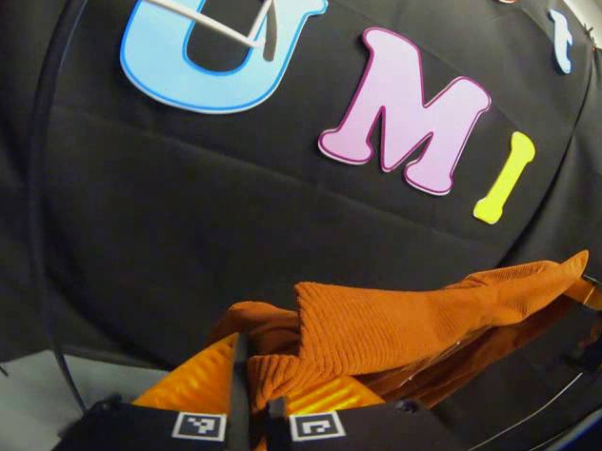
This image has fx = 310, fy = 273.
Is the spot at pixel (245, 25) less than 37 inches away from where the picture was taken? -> yes
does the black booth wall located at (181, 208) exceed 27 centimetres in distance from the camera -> yes
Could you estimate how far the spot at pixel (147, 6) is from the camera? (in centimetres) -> 30.6 centimetres
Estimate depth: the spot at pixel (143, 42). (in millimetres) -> 339 millimetres
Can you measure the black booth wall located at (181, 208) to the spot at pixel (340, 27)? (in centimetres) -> 46.2 centimetres
